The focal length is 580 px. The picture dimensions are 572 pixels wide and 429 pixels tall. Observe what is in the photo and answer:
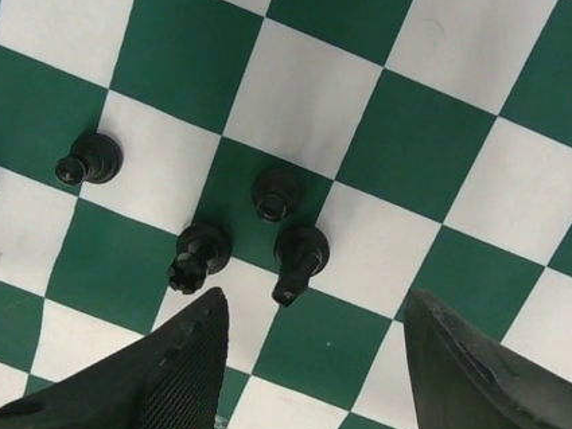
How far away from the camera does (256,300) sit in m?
0.196

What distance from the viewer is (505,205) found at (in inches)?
6.99

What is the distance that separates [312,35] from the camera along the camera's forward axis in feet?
0.553

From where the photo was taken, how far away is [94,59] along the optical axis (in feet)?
0.583

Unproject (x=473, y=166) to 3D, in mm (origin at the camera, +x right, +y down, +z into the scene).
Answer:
(57, -15, 175)

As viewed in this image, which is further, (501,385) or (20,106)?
(20,106)

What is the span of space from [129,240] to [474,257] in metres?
0.112

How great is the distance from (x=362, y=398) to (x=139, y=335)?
0.267ft

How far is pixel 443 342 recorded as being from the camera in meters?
0.101

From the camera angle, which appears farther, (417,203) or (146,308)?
(146,308)

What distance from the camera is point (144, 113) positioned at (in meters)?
0.181

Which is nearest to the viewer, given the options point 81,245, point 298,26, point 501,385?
point 501,385

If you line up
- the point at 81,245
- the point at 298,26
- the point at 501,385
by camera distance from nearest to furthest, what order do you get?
the point at 501,385 → the point at 298,26 → the point at 81,245

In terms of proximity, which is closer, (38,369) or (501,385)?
(501,385)

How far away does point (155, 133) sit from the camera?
0.183 meters

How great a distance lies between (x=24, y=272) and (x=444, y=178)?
0.143 m

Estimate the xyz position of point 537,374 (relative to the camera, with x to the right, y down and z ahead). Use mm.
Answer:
(39, 25, 87)

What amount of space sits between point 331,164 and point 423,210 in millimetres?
32

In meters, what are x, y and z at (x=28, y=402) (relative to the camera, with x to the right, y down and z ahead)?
(-0.034, 0.025, 0.078)

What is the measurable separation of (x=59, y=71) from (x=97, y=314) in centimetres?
8.1

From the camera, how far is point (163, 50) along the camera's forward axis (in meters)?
0.174

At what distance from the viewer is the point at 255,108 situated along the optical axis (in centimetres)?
17.7
